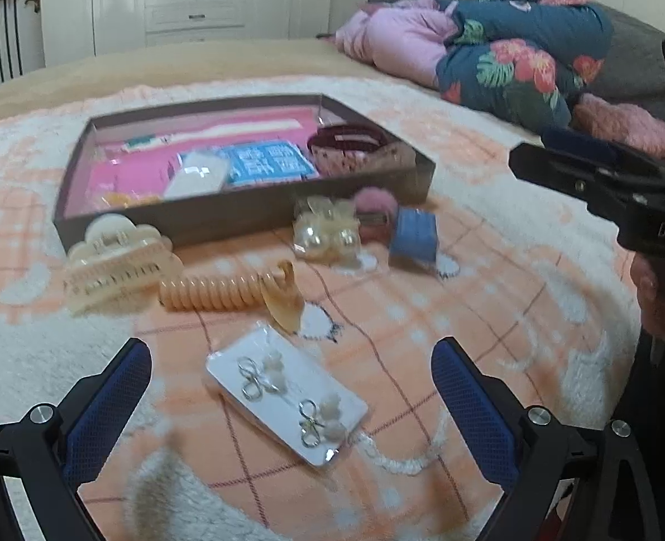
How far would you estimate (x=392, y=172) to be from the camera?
25.9cm

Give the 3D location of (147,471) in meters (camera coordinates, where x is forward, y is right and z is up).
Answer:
(0.103, -0.069, -0.080)

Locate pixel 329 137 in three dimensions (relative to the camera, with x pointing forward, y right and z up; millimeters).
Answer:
(324, -1, 132)

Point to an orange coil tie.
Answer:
[214,292]

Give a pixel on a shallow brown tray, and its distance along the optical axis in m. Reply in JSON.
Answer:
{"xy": [229, 219], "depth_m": 0.217}

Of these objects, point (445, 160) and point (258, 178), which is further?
point (445, 160)

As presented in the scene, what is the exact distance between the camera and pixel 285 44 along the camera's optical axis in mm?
1304

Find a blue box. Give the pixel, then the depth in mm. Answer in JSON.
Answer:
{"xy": [412, 241], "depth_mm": 216}

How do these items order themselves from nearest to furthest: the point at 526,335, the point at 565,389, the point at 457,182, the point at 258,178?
the point at 565,389 < the point at 526,335 < the point at 258,178 < the point at 457,182

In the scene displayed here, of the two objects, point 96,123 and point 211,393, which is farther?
point 96,123

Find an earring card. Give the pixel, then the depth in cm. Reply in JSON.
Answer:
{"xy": [286, 392], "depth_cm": 13.3}

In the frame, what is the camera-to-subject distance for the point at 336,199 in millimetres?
245

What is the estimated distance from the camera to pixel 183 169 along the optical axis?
249 millimetres

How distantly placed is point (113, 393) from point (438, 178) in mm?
343

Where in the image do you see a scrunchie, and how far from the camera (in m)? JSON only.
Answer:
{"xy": [345, 143], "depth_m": 0.320}

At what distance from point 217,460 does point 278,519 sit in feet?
0.110

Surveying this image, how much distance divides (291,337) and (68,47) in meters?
2.716

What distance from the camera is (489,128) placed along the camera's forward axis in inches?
22.11

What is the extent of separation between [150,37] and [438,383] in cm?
275.4

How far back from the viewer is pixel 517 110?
0.637 meters

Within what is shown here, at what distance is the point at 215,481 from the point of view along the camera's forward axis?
0.108m

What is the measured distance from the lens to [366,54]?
3.186 ft
